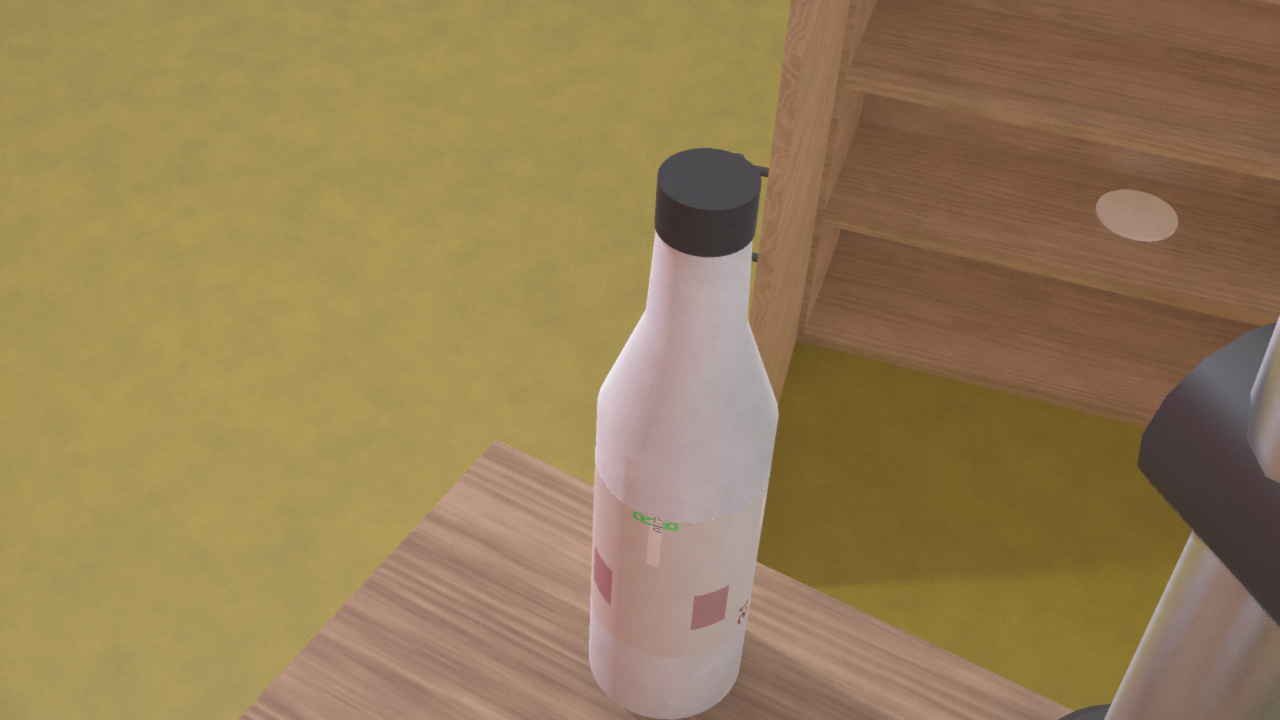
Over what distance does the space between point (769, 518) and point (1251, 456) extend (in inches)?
48.94

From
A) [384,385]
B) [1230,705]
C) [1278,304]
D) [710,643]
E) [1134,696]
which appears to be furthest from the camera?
[384,385]

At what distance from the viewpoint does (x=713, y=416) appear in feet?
1.489

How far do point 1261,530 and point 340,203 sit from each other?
1728 mm

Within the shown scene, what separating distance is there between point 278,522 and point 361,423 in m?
0.166

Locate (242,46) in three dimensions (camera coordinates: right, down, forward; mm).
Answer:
(-614, -485, 2259)

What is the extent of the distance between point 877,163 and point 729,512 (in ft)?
4.388

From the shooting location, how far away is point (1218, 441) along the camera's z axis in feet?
1.249

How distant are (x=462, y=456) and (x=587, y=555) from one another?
1.059 meters

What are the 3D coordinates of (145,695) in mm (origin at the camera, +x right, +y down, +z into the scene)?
(-477, 323, 1409)

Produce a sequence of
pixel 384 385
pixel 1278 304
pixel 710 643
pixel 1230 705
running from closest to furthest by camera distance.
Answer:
pixel 1230 705
pixel 710 643
pixel 1278 304
pixel 384 385

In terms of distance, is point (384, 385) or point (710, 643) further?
point (384, 385)

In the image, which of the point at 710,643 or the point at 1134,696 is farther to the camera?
the point at 710,643

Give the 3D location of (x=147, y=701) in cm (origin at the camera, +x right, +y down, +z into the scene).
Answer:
(-47.3, 32.8, 140.4)

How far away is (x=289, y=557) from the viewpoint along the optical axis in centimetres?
153.9

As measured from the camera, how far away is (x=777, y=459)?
167.3 centimetres

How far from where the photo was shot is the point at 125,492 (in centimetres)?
159.4

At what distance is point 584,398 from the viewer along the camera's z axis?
5.679 feet

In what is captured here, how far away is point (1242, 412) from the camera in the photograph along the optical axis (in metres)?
0.378

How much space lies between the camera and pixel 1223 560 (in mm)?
388

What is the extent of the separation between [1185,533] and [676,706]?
122.2 centimetres

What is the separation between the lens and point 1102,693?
1.459 meters
